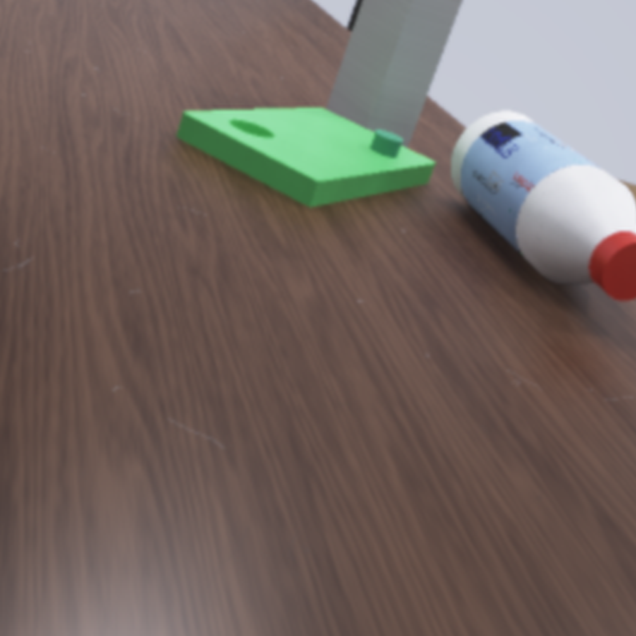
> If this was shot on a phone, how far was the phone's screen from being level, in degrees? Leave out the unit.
67
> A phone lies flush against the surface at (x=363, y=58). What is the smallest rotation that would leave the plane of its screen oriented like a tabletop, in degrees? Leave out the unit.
90
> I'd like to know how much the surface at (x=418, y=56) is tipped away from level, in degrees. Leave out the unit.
90
